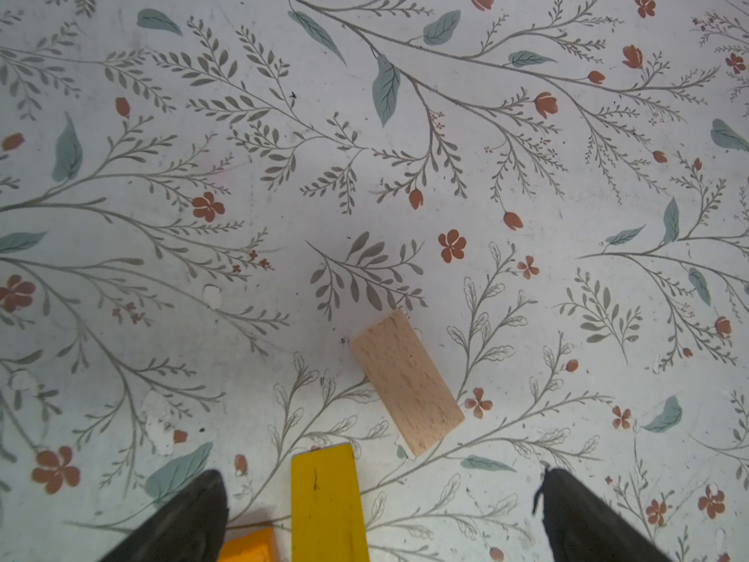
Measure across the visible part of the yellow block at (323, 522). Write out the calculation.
Real span ≈ 3.0 cm
Opposite edges: (292, 523), (364, 522)
Span in pixels = sqrt((364 - 292)^2 + (523 - 522)^2) = 72 px
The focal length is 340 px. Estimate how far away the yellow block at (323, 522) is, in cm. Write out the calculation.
Depth = focal length * real span / span in pixels = 340 * 3.0 / 72 = 14.2 cm
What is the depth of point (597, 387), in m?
0.187
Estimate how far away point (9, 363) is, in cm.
14.9
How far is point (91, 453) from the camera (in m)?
0.149
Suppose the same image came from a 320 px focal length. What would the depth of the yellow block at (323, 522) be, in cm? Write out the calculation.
Depth = focal length * real span / span in pixels = 320 * 3.0 / 72 = 13.3 cm
